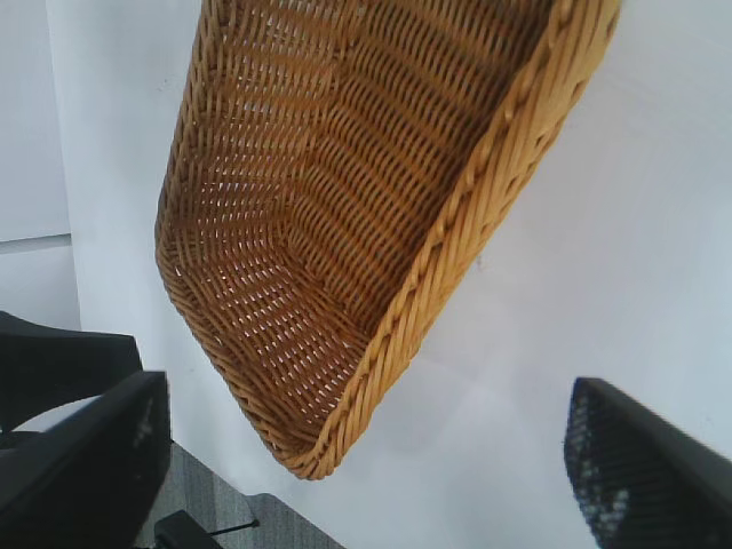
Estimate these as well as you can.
How far are the point at (403,483) and the point at (212,404) from each other (centimetres)?
Somewhere around 24.3 cm.
How far does the camera sit from the point at (376,134) (centimetres)?
The point at (376,134) sits about 32.3 cm away.
Depth check: which is nearer the camera, the point at (133,455) or the point at (126,225)?
Closer: the point at (133,455)
